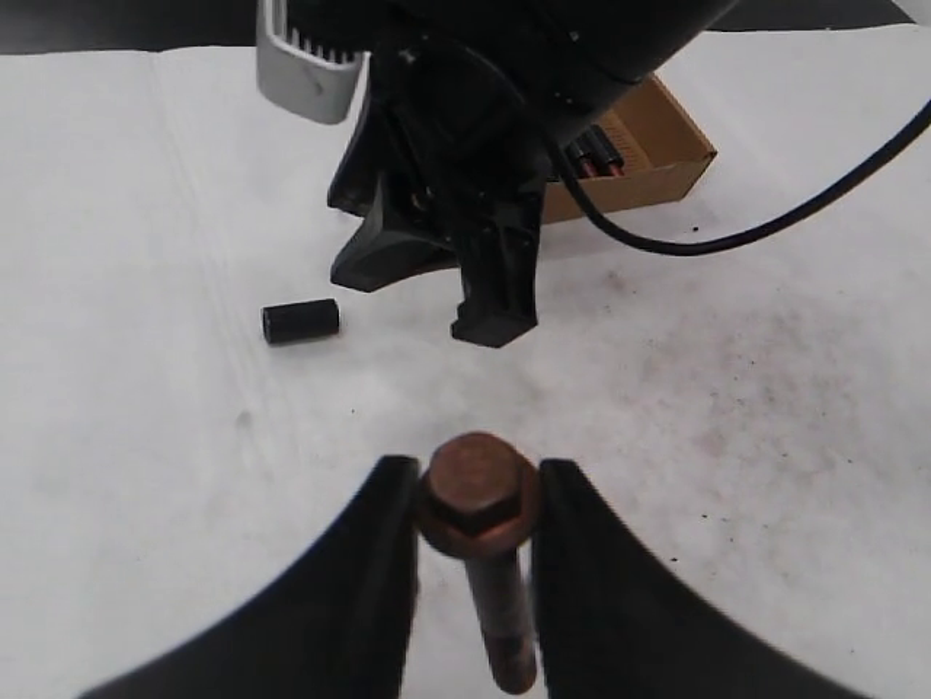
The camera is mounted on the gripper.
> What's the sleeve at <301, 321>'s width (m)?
0.018 meters, roughly.
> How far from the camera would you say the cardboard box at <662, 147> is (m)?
The depth is 0.491 meters.
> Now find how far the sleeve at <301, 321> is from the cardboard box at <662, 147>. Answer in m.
Somewhere around 0.285 meters.
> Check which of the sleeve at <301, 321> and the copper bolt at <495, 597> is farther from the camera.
The sleeve, it's more distant.
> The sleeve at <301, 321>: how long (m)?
It comes to about 0.036 meters.
